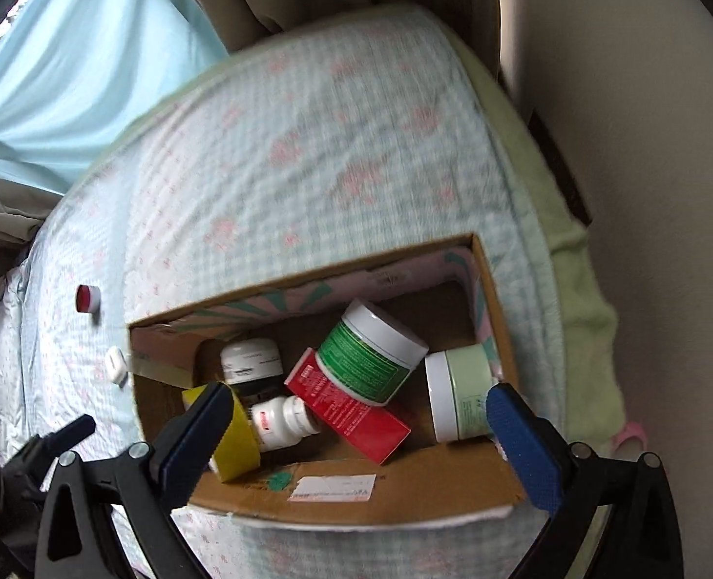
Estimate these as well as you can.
> What's farther from the viewpoint: the spot at pixel (552, 170) or the spot at pixel (275, 426)?
That's the spot at pixel (552, 170).
> Which one is closer to the lens, the spot at pixel (518, 147) or the spot at pixel (160, 188), in this image?
Going with the spot at pixel (518, 147).
> What is the depth value of the spot at pixel (466, 164) (inches)?
Approximately 9.9 inches.
> What's farther from the viewpoint: the spot at pixel (533, 106) or the spot at pixel (461, 111)?
The spot at pixel (533, 106) is further away.
> The spot at pixel (533, 106) and the spot at pixel (275, 426): distance (inches)?
It's about 25.0 inches.
